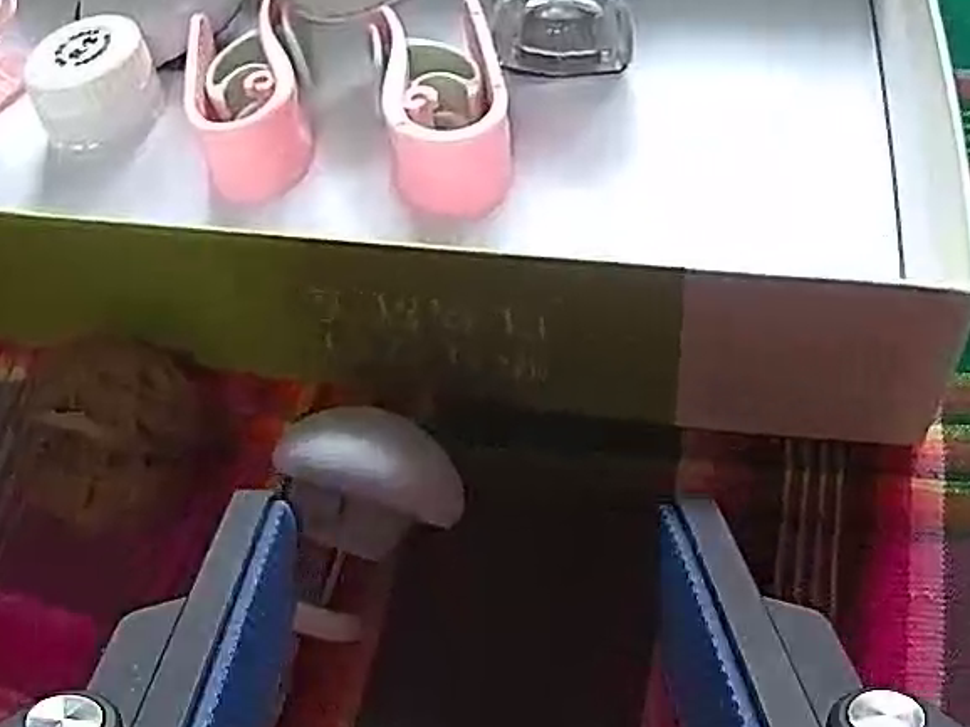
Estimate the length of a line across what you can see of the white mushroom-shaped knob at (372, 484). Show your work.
Physical span ≈ 1.9 cm
Opposite edges: (343, 408), (396, 544)
Span in pixels = √((396 - 343)² + (544 - 408)²) = 146 px
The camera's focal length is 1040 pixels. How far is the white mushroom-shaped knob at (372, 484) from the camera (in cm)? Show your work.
Distance = focal length · physical span / span in pixels = 1040 · 1.9 / 146 = 13.5 cm
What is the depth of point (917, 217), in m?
0.153
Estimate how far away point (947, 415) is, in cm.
14.1
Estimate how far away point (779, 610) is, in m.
0.094
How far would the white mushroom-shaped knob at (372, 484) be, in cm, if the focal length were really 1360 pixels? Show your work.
Distance = focal length · physical span / span in pixels = 1360 · 1.9 / 146 = 17.7 cm
